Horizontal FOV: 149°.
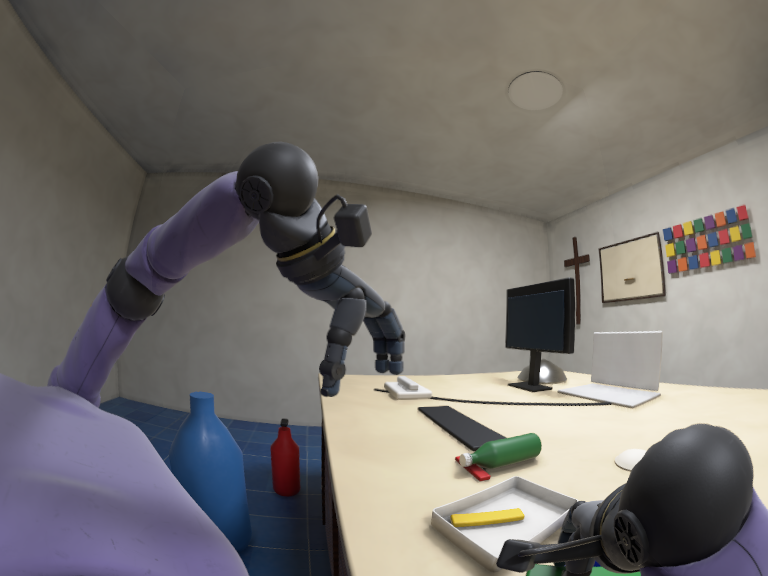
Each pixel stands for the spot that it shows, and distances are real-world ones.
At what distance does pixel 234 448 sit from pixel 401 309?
262.7 cm

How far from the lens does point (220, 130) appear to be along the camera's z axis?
2.323m

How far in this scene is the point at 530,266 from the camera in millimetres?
4086

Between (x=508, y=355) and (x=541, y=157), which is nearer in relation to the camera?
(x=541, y=157)

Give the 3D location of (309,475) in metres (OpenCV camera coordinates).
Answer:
(-0.586, 1.474, 1.945)

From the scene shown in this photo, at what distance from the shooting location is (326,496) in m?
1.173

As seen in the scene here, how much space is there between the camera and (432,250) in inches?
146.26

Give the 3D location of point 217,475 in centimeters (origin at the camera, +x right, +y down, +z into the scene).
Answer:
(-72.1, 81.2, 95.3)

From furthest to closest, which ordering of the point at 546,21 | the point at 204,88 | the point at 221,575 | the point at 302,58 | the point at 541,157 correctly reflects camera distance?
1. the point at 541,157
2. the point at 204,88
3. the point at 302,58
4. the point at 546,21
5. the point at 221,575

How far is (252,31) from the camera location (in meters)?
1.258

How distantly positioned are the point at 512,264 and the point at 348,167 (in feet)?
8.643

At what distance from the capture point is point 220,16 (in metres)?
1.069

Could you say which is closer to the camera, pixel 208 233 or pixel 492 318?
pixel 208 233

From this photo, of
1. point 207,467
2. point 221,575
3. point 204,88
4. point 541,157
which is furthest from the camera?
point 541,157

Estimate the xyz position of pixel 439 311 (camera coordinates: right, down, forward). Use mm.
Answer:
(695, 294, 3643)

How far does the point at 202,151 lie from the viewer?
2.647 m

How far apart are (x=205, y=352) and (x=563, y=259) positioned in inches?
197.22

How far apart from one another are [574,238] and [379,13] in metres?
3.731

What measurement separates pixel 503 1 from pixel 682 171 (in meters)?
2.743

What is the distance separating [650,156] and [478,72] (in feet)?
7.025

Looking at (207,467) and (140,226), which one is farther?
(140,226)

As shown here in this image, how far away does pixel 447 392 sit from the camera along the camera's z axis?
4.827 ft

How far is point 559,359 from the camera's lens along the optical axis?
12.365 ft
